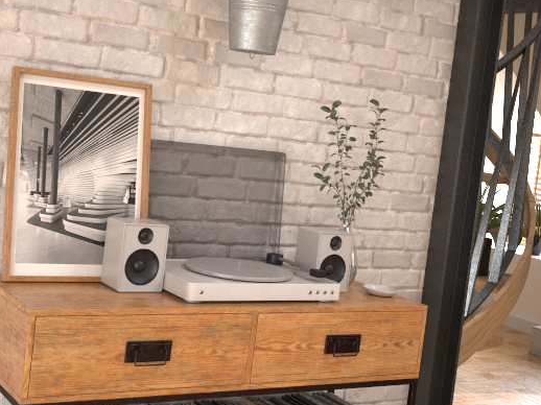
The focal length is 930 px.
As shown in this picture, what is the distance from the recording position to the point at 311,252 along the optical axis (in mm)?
2888

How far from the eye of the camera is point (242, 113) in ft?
9.73

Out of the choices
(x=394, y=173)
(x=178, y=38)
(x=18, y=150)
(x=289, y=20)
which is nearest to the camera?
(x=18, y=150)

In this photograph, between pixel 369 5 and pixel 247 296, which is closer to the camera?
pixel 247 296

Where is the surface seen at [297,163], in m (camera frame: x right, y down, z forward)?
(0.09, -0.13, 3.11)

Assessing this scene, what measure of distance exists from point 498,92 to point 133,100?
6246 mm

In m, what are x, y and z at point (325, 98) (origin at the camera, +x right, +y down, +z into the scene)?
(0.19, -0.35, 3.13)

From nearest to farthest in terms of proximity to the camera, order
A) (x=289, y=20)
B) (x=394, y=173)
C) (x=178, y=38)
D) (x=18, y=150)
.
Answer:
(x=18, y=150) → (x=178, y=38) → (x=289, y=20) → (x=394, y=173)

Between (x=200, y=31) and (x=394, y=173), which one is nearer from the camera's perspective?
(x=200, y=31)

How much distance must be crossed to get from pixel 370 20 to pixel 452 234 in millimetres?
876

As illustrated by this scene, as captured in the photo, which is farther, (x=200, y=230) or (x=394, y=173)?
(x=394, y=173)

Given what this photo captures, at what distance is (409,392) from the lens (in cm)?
291

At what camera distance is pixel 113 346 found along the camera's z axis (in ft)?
7.64

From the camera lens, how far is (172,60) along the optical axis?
111 inches

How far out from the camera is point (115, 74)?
2.72 meters

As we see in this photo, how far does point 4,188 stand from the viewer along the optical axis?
2591 millimetres

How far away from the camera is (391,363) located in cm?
284

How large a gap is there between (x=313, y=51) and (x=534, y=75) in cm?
146

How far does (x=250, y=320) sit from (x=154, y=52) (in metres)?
0.86

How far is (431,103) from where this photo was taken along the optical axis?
339 centimetres

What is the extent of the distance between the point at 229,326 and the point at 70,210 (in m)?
0.55

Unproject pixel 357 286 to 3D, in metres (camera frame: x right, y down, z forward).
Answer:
(0.29, 0.28, 3.09)

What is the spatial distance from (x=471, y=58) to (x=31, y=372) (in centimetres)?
194
